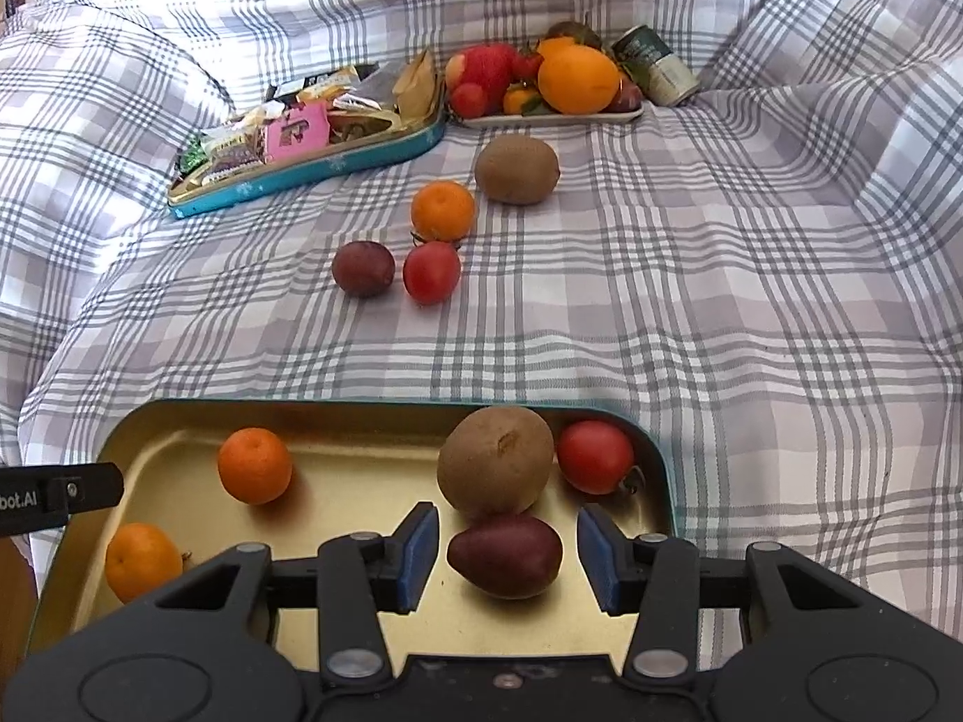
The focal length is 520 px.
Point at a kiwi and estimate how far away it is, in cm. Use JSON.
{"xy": [496, 460], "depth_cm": 20.7}
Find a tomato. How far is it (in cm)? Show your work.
Pixel: (596, 457)
Endpoints: (586, 419), (605, 495)
Size in the image = sqrt((605 - 586)**2 + (495 - 419)**2) = 78 px
Physical size ~ 3.6 cm
Distance = focal length * physical size / size in the image = 520 * 3.6 / 78 = 24.0 cm
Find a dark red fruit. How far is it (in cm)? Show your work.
Pixel: (505, 556)
Endpoints: (472, 526), (550, 585)
Size in the image = sqrt((550 - 472)**2 + (585 - 526)**2) = 98 px
Physical size ~ 4.0 cm
Distance = focal length * physical size / size in the image = 520 * 4.0 / 98 = 21.2 cm
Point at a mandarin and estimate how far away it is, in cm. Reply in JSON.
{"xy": [443, 211], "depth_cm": 32.2}
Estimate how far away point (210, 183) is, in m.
0.415
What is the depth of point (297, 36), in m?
0.496
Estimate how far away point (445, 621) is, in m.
0.208
